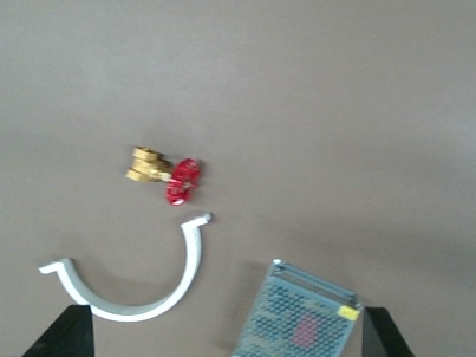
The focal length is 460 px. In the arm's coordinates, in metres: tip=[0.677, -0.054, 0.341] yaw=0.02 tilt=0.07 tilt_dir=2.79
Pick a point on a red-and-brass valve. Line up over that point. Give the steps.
Red-and-brass valve: at (167, 175)
Spot straight below the gripper: (267, 194)
Error right in the picture ≈ -0.104 m
Error up in the picture ≈ 0.026 m
Picture right, in the arm's axes = (cos(yaw), sin(yaw)) = (cos(0.02), sin(0.02)) = (1.000, 0.020)
Picture up, in the arm's axes = (-sin(yaw), cos(yaw)) = (-0.020, 1.000)
Move = error right × picture right + error up × picture up = -0.104 × (1.000, 0.020) + 0.026 × (-0.020, 1.000) = (-0.105, 0.024) m
Target = tip + move = (0.677, -0.054) + (-0.105, 0.024) = (0.572, -0.030) m
Distance to move = √((-0.105)² + 0.024²) = 0.108 m
Lined up already (within 0.02 m)? 0.108 ≥ 0.02, so no
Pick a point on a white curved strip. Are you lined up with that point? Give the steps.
White curved strip: at (131, 313)
Spot straight below the gripper: (267, 194)
Error right in the picture ≈ -0.156 m
Error up in the picture ≈ -0.132 m
Picture right, in the arm's axes = (cos(yaw), sin(yaw)) = (cos(0.02), sin(0.02)) = (1.000, 0.020)
Picture up, in the arm's axes = (-sin(yaw), cos(yaw)) = (-0.020, 1.000)
Move = error right × picture right + error up × picture up = -0.156 × (1.000, 0.020) + (-0.132) × (-0.020, 1.000) = (-0.153, -0.135) m
Target = tip + move = (0.677, -0.054) + (-0.153, -0.135) = (0.524, -0.189) m
Distance to move = √((-0.153)² + (-0.135)²) = 0.204 m
Lined up (within 0.02 m)? 0.204 ≥ 0.02, so no
